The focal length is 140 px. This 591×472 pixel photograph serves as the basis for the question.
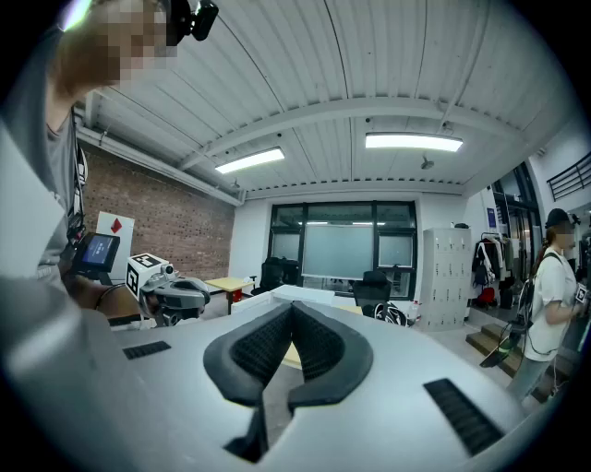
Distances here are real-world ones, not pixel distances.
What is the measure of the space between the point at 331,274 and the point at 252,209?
2.701 metres

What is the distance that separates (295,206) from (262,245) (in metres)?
1.358

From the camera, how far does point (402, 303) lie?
7.965ft

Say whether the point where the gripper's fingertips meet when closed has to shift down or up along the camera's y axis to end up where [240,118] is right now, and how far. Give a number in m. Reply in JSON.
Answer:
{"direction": "up", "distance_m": 1.537}

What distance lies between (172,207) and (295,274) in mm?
3165

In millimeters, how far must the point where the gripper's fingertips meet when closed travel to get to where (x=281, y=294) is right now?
938

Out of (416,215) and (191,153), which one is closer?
(191,153)

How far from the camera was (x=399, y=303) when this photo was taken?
2462 mm

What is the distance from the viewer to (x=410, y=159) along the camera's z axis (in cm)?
177.6

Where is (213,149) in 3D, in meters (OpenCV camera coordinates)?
(-1.206, -1.264, 1.739)

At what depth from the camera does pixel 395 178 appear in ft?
7.959

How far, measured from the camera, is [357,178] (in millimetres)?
2701

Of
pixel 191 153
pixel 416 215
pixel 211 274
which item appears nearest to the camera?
pixel 191 153

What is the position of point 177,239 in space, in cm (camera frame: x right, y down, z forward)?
(-244.2, 11.4, 243.1)

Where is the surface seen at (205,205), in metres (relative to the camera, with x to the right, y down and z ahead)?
(-2.163, -0.702, 3.038)

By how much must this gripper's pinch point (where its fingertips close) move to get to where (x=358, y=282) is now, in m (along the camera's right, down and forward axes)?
(0.791, 0.542, 1.454)

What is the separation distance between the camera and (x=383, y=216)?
116.31 inches

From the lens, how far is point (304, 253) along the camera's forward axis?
3443mm

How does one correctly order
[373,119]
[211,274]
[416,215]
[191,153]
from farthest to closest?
1. [211,274]
2. [416,215]
3. [191,153]
4. [373,119]

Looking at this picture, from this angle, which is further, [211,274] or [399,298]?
[211,274]

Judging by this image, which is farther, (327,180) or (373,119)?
(327,180)

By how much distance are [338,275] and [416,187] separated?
8.545 feet

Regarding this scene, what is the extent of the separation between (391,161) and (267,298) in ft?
8.995

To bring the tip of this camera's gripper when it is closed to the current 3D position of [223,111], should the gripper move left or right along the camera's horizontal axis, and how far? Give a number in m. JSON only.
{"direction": "left", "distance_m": 0.859}

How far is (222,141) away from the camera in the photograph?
1.673m

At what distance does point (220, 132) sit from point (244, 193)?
7.079 ft

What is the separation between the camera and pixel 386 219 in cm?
292.0
